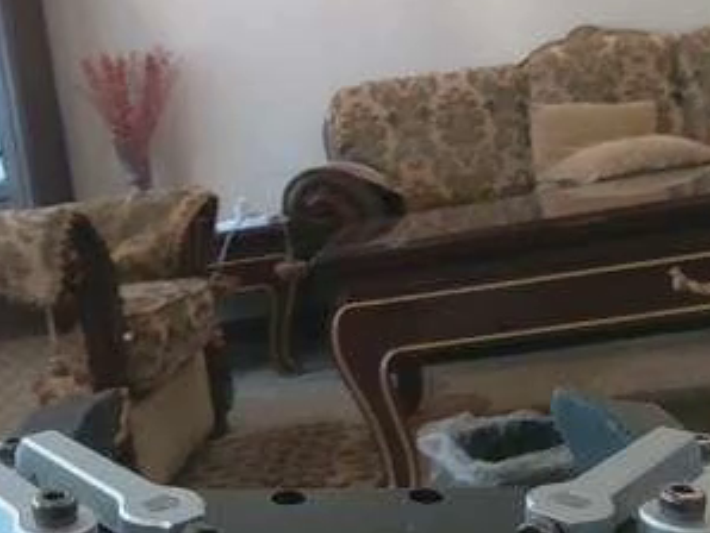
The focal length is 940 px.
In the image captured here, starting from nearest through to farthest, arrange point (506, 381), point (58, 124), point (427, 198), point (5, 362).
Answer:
point (5, 362) < point (506, 381) < point (427, 198) < point (58, 124)

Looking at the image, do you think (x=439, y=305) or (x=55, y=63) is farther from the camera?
(x=55, y=63)

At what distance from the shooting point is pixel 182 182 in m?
3.843

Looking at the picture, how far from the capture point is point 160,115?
154.39 inches

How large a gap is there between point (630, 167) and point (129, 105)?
1998mm

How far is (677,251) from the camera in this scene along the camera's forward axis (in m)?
1.695

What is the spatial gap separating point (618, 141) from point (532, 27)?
904mm

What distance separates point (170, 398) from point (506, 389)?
943mm

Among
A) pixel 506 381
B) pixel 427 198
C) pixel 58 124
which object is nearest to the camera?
pixel 506 381

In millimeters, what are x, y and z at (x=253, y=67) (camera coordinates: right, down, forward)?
(-418, -829, 3878)

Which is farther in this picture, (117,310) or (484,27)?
(484,27)

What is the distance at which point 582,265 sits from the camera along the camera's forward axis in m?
1.708

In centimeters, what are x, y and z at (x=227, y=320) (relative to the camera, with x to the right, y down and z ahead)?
(-53.4, 22.4, 398.3)

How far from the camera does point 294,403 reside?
109.21 inches

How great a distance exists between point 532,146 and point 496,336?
1852 millimetres

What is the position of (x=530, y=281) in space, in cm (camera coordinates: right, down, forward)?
(31.2, 2.6, 171.8)

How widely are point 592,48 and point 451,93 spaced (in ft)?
1.798

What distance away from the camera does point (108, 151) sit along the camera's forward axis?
12.997ft

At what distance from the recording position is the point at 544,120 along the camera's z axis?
344.2 cm

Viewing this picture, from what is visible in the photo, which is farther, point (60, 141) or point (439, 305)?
point (60, 141)

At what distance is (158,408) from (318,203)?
111.9cm

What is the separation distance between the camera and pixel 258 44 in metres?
3.868

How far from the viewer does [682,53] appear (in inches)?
137.79
